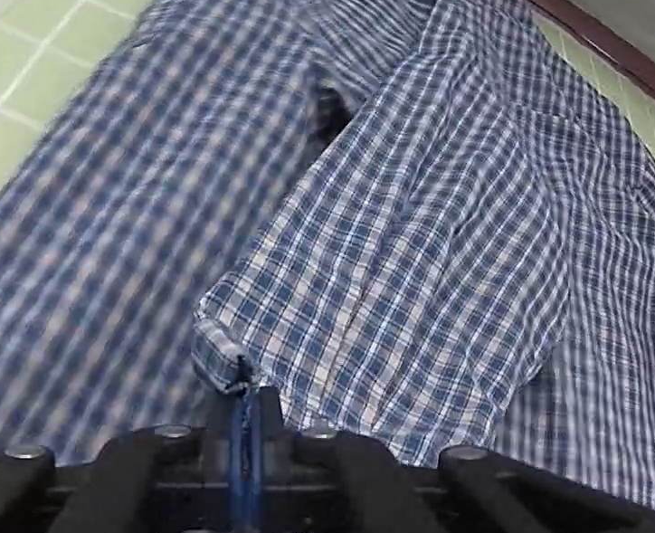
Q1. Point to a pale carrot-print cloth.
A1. Can't see any pale carrot-print cloth

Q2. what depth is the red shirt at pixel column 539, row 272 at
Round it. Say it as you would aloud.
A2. Not in view

